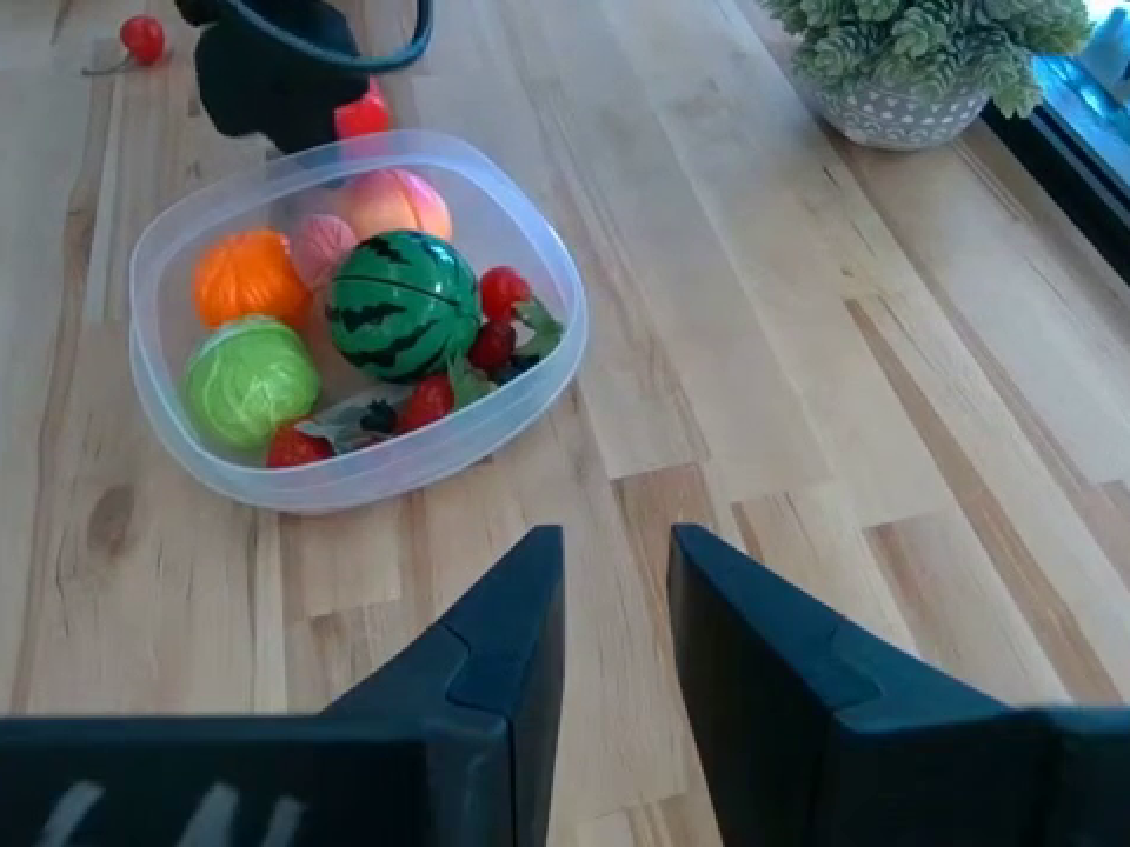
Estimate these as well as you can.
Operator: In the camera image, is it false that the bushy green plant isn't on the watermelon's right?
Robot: Yes
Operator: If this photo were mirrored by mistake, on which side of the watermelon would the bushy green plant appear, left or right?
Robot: Left
